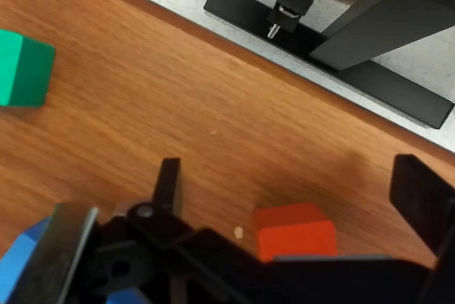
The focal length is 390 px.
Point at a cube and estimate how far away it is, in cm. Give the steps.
Pixel: (299, 235)
Edges: (254, 235), (334, 227)
Size in pixels = sqrt((334 - 254)^2 + (235 - 227)^2) = 80 px
Physical size ≈ 2.9 cm
Distance from the camera = focal length * physical size / size in pixels = 390 * 2.9 / 80 = 14.1 cm
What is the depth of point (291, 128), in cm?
17.5
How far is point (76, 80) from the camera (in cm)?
17.9
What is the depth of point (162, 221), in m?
0.109
